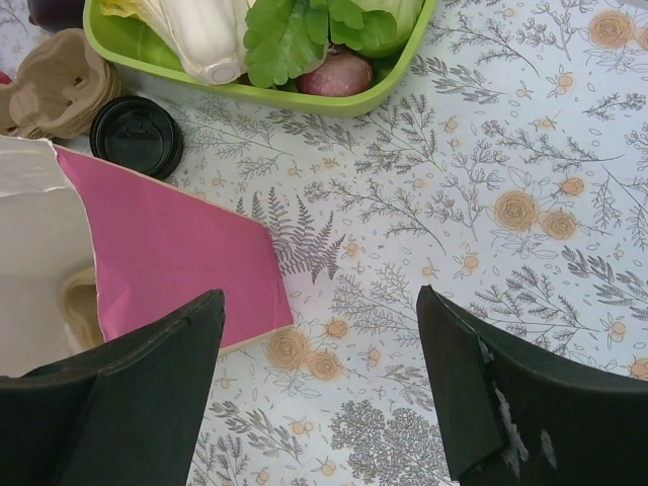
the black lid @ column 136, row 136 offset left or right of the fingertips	21.1 cm left.
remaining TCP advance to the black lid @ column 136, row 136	29.8 cm.
